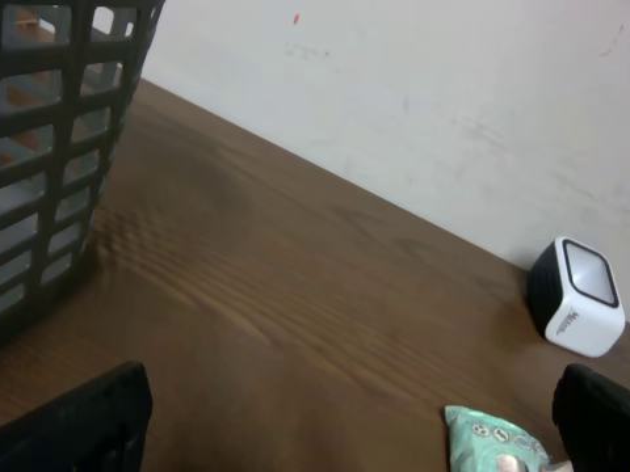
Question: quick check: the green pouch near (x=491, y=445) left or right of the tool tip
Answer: Right.

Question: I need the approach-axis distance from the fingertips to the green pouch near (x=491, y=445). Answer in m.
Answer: Approx. 0.126 m.

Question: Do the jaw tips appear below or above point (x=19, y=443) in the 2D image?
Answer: Above.

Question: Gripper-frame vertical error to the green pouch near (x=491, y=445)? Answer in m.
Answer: 0.182 m down.

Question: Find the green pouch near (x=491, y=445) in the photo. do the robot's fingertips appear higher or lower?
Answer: Higher.

